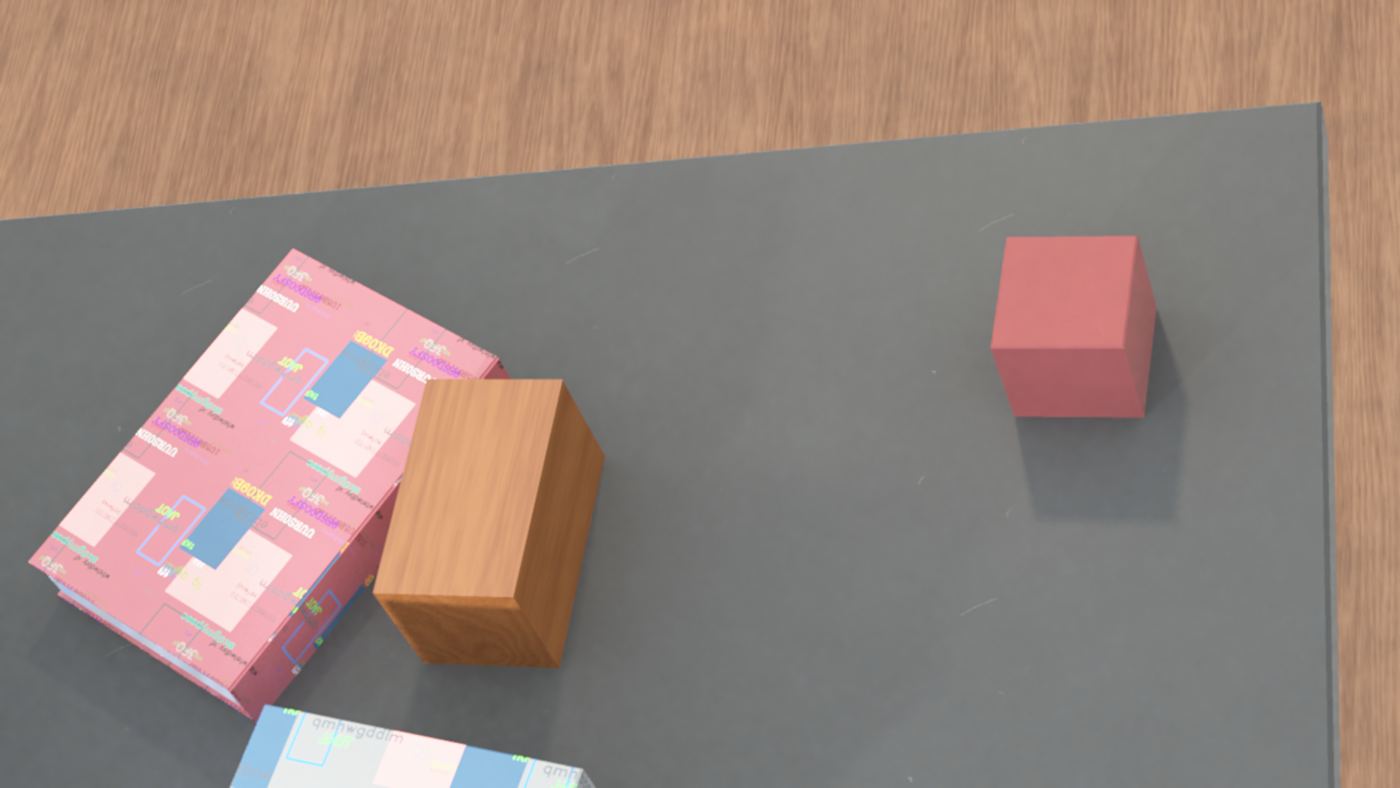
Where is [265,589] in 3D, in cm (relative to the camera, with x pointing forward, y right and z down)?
(126.8, -17.4, 7.8)

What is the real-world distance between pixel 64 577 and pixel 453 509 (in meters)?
0.181

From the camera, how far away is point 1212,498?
1210 millimetres

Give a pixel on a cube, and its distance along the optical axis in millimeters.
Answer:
(1074, 326), 1206 millimeters

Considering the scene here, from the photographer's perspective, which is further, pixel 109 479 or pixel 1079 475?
pixel 109 479

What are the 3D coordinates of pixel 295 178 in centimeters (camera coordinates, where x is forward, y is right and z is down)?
(245.6, -31.3, -16.7)

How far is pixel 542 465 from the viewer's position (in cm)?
122.8

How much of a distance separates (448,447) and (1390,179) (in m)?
1.118

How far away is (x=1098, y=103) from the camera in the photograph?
229.0 centimetres

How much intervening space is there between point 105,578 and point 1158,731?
1.419 ft

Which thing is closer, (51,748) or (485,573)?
(485,573)

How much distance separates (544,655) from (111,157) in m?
1.375

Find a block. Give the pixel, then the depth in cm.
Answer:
[491, 523], 122.0 cm

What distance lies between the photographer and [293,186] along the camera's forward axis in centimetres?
245.2

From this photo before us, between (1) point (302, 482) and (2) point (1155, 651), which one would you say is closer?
(2) point (1155, 651)

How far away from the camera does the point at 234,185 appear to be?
246.9 cm

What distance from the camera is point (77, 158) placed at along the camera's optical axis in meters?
2.529

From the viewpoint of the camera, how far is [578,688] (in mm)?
1240

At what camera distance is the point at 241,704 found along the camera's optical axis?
125.7 centimetres
